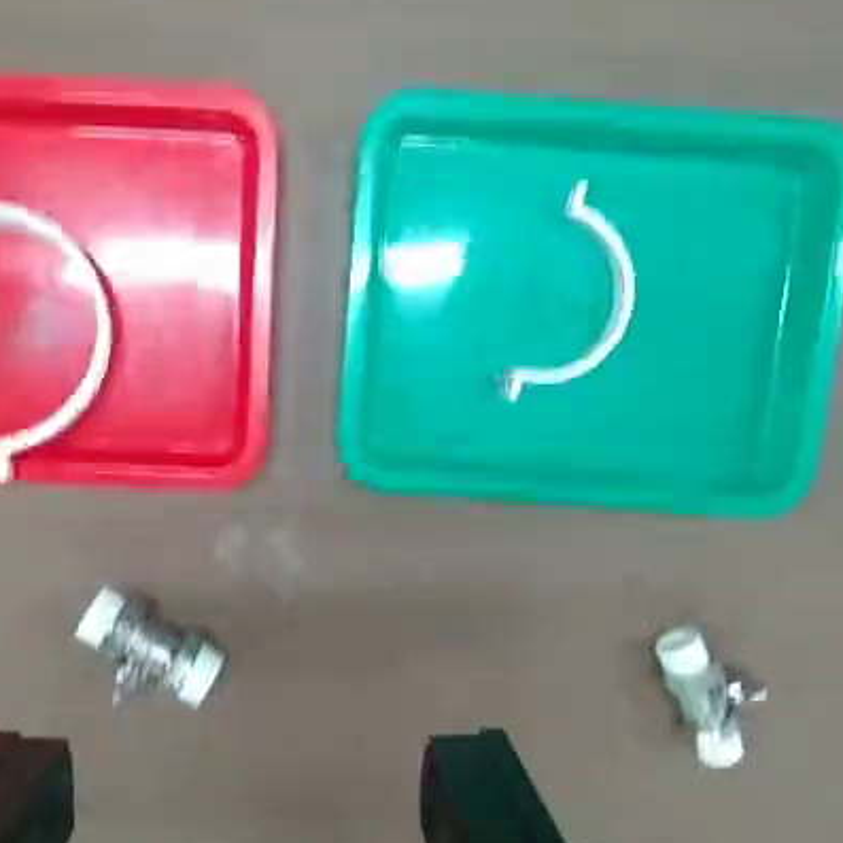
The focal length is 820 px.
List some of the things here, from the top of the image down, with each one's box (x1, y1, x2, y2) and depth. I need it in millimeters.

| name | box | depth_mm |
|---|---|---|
| white curved handle | [505, 178, 635, 401] | 562 |
| metal valve | [74, 588, 225, 709] | 581 |
| metal valve | [654, 626, 767, 769] | 578 |

